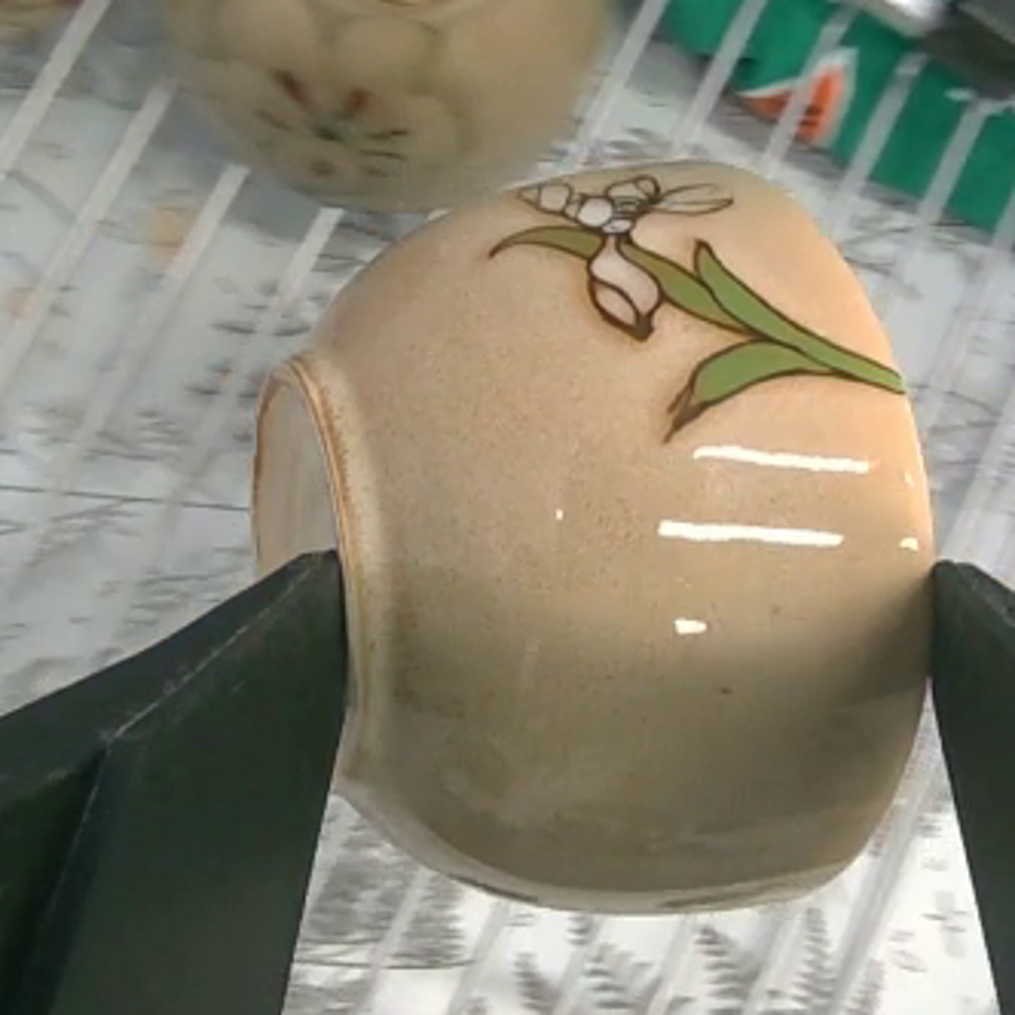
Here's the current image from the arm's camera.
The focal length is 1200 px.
- width of the beige bowl at (594, 438): 7 centimeters
- depth reading for the beige bowl at (594, 438): 14 centimeters
